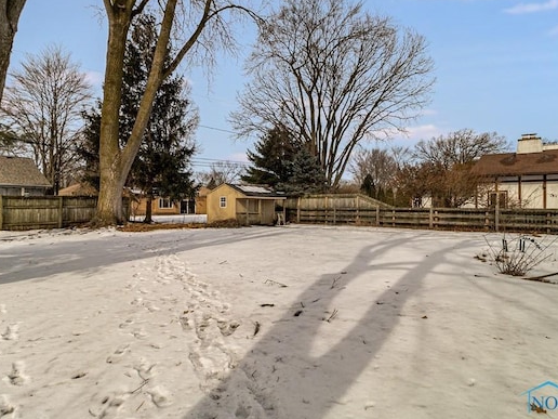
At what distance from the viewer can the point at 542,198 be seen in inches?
940

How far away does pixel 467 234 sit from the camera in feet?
46.4

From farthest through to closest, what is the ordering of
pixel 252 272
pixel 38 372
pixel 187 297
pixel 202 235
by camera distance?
1. pixel 202 235
2. pixel 252 272
3. pixel 187 297
4. pixel 38 372

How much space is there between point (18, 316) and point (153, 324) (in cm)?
151

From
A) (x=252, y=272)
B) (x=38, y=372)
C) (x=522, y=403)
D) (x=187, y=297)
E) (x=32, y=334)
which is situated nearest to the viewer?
(x=522, y=403)

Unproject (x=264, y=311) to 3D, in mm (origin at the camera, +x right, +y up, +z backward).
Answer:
(-162, -1175, -4124)

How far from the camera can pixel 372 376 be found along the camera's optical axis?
8.44 feet

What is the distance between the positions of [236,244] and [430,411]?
8539mm

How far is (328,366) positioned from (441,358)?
922 mm

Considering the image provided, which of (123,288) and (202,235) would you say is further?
(202,235)

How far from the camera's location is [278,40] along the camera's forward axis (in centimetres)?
2307

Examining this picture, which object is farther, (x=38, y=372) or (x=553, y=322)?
(x=553, y=322)

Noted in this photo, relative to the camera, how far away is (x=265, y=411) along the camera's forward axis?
220 centimetres

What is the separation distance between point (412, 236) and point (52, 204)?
15467mm

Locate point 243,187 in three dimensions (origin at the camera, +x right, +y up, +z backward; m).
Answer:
(-2.14, 1.34, -21.91)

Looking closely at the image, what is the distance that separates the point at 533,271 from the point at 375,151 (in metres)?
47.6

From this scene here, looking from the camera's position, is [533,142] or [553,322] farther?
[533,142]

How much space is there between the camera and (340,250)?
8893 mm

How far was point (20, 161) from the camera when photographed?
28.3m

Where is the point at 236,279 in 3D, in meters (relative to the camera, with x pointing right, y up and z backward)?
(-0.67, -1.12, -5.69)

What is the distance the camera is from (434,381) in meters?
2.45

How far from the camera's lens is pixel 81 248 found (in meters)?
9.22

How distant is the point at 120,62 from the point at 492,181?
20276 millimetres
